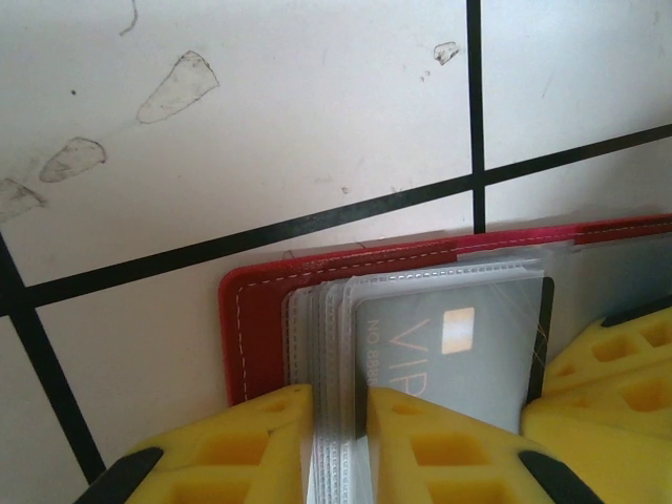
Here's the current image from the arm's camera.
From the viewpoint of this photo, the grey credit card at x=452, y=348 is 0.099 metres away.
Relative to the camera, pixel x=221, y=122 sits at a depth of 0.076 metres.
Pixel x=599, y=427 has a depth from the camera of 0.094 metres.
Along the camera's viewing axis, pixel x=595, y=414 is 0.097 metres out.
